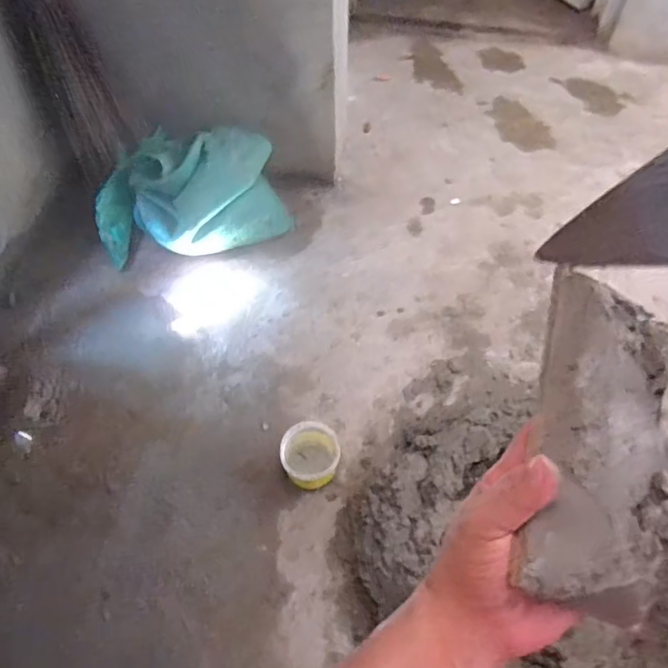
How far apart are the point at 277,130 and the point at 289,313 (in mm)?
382

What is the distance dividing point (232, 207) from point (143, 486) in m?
0.475

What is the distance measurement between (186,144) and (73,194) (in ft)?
0.910

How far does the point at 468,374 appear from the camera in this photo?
2.916 feet

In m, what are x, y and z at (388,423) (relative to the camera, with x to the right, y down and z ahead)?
(0.082, 0.136, 0.848)

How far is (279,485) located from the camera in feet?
2.576

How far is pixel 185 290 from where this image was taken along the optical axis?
3.285 ft

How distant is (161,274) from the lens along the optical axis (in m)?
1.013

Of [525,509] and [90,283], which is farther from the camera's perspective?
[90,283]

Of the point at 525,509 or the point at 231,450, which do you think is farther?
the point at 231,450

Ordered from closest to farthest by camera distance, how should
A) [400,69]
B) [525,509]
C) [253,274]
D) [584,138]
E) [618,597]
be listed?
1. [525,509]
2. [618,597]
3. [253,274]
4. [584,138]
5. [400,69]

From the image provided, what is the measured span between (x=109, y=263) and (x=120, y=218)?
3.35 inches

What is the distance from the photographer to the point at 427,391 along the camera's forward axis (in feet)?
2.883

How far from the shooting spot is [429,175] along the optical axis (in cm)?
118.1

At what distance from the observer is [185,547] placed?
736mm

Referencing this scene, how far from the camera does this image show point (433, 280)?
1003mm

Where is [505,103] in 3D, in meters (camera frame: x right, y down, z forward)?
(0.409, -0.550, 1.334)

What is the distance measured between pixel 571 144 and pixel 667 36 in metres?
0.450

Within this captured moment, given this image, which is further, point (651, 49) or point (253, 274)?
point (651, 49)

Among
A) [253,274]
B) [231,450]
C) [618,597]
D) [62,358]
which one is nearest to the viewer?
[618,597]

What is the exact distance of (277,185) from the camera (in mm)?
1149

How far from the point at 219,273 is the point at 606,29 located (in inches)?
46.77

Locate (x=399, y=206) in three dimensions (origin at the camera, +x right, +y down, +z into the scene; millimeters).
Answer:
(132, -256, 1121)
